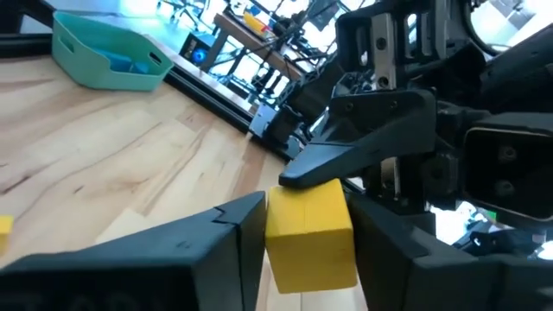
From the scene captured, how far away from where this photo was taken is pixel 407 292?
6.2 cm

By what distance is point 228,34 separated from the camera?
174.0 cm

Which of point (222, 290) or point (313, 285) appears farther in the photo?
point (313, 285)

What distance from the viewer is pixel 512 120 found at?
144 millimetres

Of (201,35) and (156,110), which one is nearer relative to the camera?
(156,110)

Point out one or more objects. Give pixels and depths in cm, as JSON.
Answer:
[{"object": "yellow block", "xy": [310, 232], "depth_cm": 9.0}]

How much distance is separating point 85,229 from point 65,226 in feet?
0.05

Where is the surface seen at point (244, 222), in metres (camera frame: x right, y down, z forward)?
(-0.009, 0.017, 0.074)

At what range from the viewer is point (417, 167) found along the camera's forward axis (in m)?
0.16

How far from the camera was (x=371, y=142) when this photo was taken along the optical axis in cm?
12.7

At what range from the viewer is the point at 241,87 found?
8.847ft

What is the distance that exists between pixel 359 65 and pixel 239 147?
1.231ft

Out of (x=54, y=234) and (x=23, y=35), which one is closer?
(x=54, y=234)

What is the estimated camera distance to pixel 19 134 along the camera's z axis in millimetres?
271

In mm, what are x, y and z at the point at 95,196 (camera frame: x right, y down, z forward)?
(-179, 37, 270)

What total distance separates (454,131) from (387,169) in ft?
0.13

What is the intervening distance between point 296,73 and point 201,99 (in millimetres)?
1124

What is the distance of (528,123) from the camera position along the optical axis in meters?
0.14
